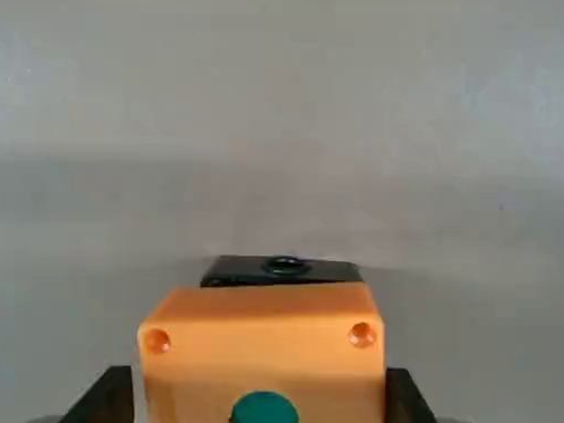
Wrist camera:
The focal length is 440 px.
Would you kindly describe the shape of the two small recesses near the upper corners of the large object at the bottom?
The two small recesses are round.
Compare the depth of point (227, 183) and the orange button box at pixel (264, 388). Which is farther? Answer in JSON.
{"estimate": "point (227, 183)"}
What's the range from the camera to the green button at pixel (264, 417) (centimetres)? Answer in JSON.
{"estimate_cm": 13.0}
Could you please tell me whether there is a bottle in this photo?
No, there isn't.
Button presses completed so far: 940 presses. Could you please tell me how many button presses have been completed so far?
940 presses
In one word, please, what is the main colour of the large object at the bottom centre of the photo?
Orange
